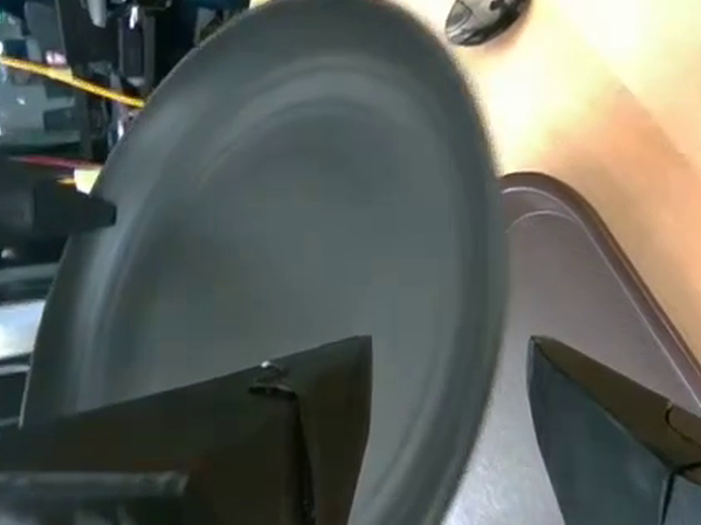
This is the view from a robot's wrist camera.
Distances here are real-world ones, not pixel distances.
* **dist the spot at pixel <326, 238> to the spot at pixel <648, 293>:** 14.2 cm.
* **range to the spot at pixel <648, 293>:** 22.2 cm.
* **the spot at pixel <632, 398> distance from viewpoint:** 7.2 cm.
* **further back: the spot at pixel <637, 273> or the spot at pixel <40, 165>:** The spot at pixel <40, 165>.
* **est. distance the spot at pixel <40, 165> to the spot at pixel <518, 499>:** 33.3 cm.
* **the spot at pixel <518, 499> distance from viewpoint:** 33.7 cm.
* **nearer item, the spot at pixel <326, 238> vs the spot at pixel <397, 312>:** The spot at pixel <397, 312>.
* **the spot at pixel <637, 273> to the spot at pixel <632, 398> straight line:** 17.8 cm.
